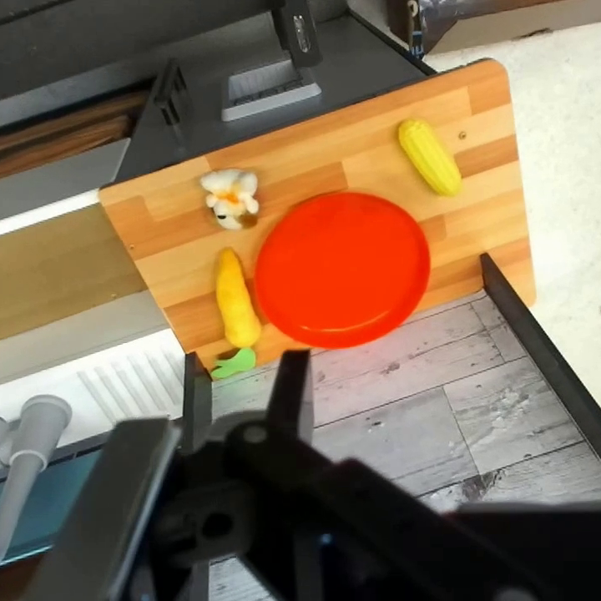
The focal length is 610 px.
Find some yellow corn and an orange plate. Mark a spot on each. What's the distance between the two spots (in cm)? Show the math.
Yellow corn: pixel (431, 157), depth ≈ 57.8 cm
Orange plate: pixel (343, 268), depth ≈ 63.3 cm
Gap in the image plane ≈ 13.3 cm
Depth gap = 63.3 - 57.8 = 5.5 cm
Distance = sqrt(gap in the image plane^2 + depth gap^2) = sqrt(13.3^2 + 5.5^2) = 14.4 cm
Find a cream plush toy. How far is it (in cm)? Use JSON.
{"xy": [231, 198], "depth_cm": 55.2}
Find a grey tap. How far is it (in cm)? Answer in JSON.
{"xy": [27, 467], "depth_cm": 60.0}
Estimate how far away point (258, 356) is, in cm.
66.8
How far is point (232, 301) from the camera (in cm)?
60.4
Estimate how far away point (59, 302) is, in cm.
69.8
